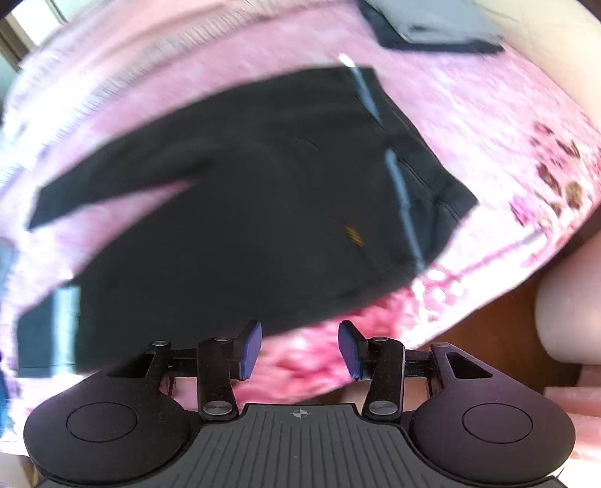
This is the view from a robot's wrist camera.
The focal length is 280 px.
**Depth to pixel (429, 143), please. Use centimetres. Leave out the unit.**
38.4

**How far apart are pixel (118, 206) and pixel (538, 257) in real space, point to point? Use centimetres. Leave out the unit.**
68.2

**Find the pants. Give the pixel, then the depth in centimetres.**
(262, 195), 33.8 cm

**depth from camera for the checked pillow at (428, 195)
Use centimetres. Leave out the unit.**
no checked pillow in view

